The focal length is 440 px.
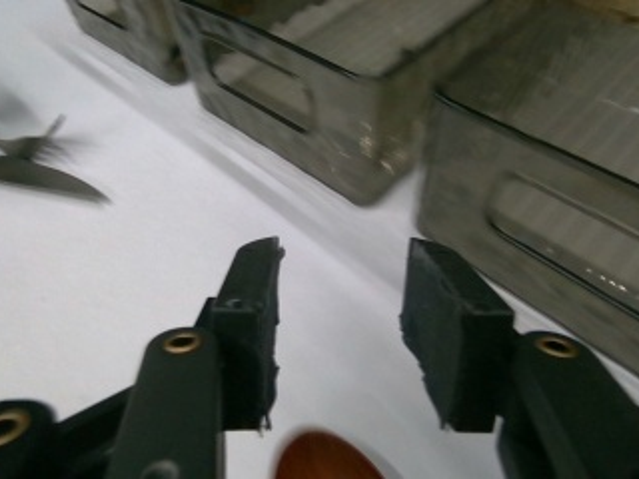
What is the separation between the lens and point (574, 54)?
287mm

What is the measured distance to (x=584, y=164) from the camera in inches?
5.12

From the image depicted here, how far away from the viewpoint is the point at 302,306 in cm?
19.4

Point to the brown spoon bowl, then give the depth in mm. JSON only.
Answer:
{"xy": [326, 460], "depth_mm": 141}

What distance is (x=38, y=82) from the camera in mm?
327

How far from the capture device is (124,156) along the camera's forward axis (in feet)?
0.871

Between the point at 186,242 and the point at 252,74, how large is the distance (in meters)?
0.146

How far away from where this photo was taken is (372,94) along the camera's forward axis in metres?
0.170

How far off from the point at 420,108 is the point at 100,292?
17.6 centimetres

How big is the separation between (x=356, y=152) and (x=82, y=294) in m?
0.149

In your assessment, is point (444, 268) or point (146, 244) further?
point (146, 244)

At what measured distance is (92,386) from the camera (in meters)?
0.180

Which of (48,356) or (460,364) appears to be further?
(48,356)

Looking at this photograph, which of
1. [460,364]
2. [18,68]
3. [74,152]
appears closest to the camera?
[460,364]

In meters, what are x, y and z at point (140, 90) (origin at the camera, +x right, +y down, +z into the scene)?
(-0.130, -0.108, 0.308)

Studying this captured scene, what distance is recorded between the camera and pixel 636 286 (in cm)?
18.8

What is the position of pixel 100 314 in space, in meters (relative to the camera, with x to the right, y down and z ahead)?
(-0.103, 0.035, 0.200)

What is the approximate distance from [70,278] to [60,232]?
0.113ft
